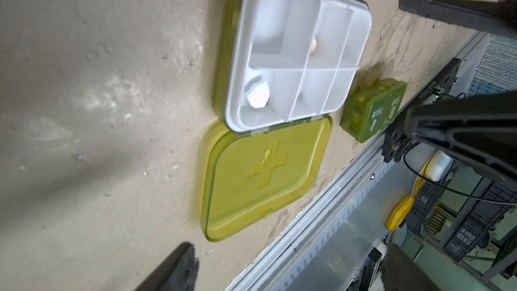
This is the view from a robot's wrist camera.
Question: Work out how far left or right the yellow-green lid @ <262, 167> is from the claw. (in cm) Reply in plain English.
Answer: About 1.8 cm to the left.

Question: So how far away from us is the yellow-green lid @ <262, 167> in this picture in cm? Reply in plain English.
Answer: Roughly 15.4 cm.

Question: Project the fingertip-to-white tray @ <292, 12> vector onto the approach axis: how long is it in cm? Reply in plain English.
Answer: 5.8 cm ahead.

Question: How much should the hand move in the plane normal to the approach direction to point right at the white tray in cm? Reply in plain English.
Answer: I'd say 0.0 cm to the right and 7.6 cm up.

